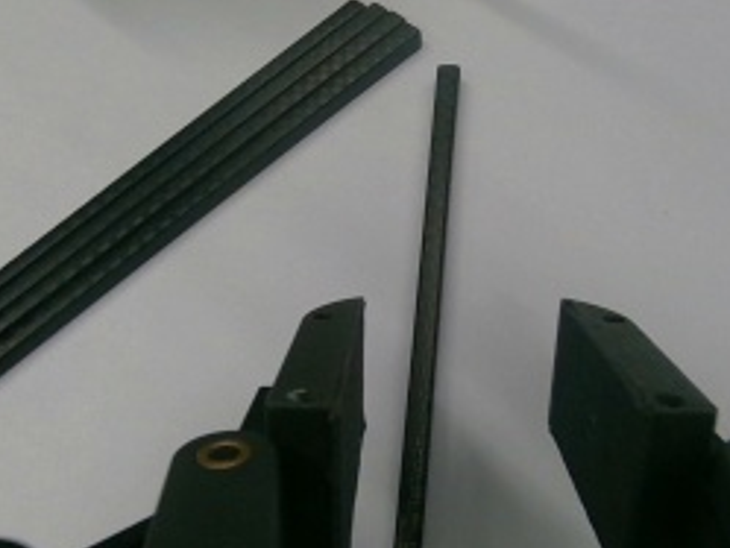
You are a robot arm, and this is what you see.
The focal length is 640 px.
Distance between pixel 54,543 and the stick at 423,347 please
(Unit: cm) Digits only.
8.3

What's the camera depth reading for pixel 444,74, in cm? Digits only.
17.6

Pixel 675,499 vs pixel 54,543, which is nearer the lens?
pixel 675,499

